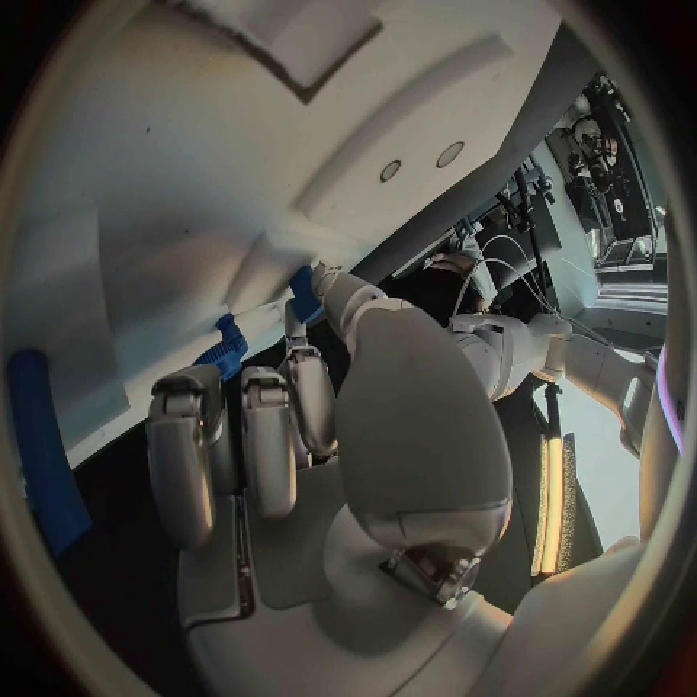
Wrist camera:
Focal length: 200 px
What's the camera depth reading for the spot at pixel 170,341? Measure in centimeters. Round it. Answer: 9cm.
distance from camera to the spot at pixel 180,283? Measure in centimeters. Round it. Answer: 6cm.
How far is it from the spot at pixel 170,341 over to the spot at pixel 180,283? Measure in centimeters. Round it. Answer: 5cm.
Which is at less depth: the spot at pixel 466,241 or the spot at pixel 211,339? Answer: The spot at pixel 211,339.
